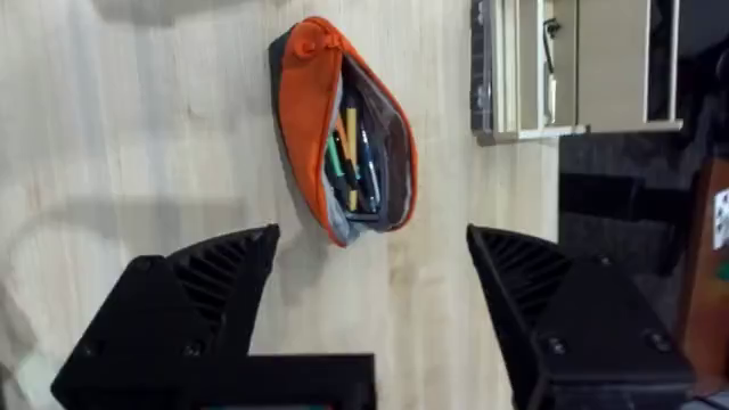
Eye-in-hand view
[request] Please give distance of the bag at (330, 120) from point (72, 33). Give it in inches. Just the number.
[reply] 9.0
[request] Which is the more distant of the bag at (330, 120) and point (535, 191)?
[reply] point (535, 191)
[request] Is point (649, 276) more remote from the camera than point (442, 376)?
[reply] yes
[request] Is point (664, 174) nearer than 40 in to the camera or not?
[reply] no
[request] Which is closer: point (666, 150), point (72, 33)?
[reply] point (72, 33)
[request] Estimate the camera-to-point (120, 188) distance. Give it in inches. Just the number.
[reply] 14.9
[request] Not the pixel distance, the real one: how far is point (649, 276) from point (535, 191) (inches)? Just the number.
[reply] 93.0
